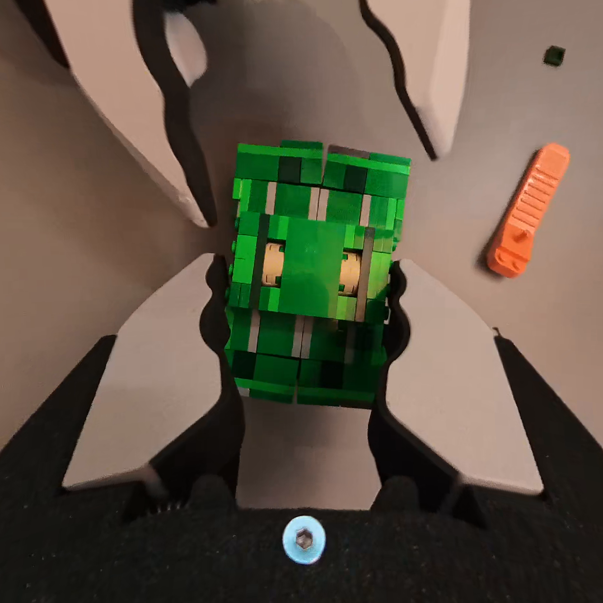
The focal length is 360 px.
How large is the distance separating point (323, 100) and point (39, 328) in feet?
0.606

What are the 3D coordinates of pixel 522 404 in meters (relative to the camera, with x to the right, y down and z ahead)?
(0.045, 0.021, 0.073)

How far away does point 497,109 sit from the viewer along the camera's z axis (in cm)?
18.4

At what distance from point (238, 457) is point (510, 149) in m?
0.208

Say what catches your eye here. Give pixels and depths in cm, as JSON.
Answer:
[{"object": "orange brick separator", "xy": [529, 211], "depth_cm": 17.7}, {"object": "green lego build", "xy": [315, 276], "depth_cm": 12.0}]

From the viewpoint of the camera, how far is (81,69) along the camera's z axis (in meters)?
0.095

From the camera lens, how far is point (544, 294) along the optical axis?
18.3 cm

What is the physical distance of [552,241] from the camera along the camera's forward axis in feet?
0.602

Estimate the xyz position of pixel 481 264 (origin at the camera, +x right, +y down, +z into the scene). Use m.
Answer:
(0.093, -0.019, 0.184)

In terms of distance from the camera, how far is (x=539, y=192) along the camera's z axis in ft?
0.582

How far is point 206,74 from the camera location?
0.186 m

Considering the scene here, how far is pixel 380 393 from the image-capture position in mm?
76

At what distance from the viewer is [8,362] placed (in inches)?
7.29

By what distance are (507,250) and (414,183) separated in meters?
0.056

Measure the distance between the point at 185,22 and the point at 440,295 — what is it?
129 mm

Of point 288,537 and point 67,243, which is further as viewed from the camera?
point 67,243

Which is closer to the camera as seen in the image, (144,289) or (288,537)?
(288,537)
